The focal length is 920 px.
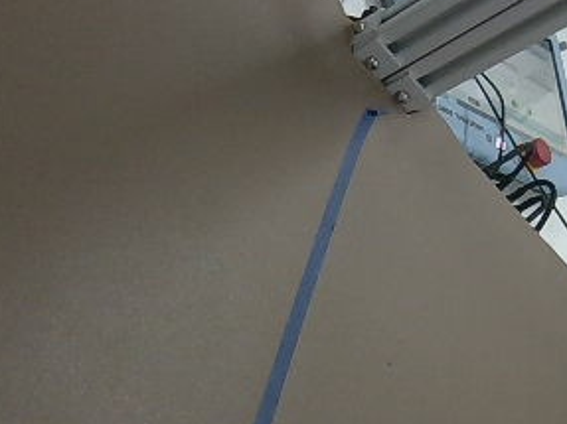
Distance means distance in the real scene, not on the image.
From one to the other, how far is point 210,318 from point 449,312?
203 millimetres

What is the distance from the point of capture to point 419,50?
0.599m

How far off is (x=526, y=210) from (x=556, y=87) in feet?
0.776

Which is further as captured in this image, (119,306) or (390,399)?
(390,399)

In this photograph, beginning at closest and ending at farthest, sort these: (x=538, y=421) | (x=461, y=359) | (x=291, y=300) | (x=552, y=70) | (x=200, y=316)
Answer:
(x=200, y=316), (x=291, y=300), (x=461, y=359), (x=538, y=421), (x=552, y=70)

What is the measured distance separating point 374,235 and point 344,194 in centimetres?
3.2

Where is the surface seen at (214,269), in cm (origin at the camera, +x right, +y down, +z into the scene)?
(-3.4, 2.9, 46.7)

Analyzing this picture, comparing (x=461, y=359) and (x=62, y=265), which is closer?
(x=62, y=265)

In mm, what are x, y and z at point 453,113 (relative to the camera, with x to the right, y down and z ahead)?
(153, -90, 829)

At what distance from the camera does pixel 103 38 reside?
0.474m

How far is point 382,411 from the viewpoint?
0.516 meters

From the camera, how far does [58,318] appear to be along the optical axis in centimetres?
39.8

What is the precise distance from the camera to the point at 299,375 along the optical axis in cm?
48.1

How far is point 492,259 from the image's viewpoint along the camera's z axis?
2.159 ft

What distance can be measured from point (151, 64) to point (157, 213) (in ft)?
0.277

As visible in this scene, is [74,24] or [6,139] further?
[74,24]

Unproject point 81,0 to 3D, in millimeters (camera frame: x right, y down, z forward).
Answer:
(-97, -102, 473)

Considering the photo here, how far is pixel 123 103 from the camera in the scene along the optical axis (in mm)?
467

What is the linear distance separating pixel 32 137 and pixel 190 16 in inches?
5.46

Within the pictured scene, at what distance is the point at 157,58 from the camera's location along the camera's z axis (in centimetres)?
49.4

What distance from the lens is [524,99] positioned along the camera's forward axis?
951mm

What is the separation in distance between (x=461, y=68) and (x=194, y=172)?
214mm

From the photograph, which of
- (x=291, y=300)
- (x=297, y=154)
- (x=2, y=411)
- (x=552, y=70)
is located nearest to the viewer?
(x=2, y=411)
